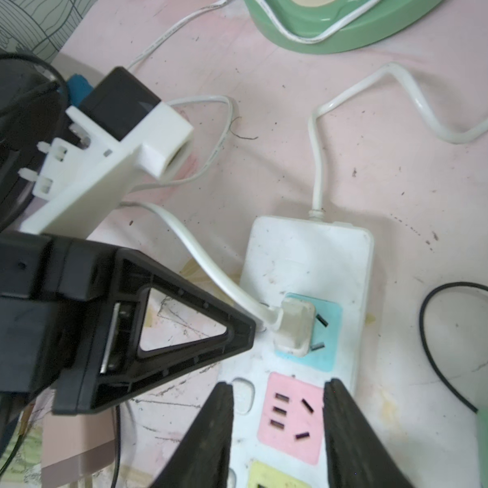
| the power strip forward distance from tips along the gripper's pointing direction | 78 millimeters |
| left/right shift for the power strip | right: 20 millimeters |
